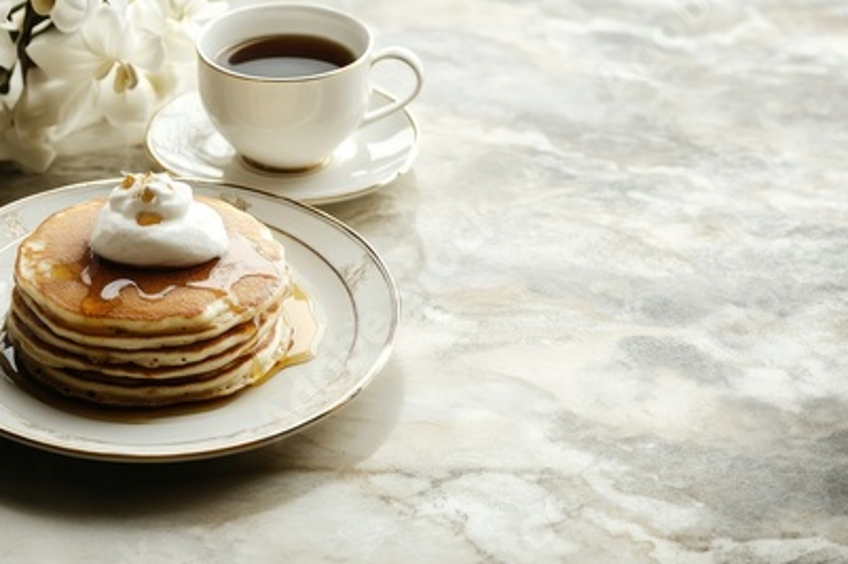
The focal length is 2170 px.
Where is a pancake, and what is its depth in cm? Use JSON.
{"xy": [149, 315], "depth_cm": 99.2}
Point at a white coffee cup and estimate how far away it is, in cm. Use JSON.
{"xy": [286, 94], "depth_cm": 117.4}
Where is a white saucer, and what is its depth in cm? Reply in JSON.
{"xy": [309, 186], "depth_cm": 120.0}
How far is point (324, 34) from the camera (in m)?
1.22
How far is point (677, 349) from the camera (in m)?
1.09
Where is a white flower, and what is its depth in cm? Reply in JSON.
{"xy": [98, 72], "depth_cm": 118.3}
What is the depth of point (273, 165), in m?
1.21
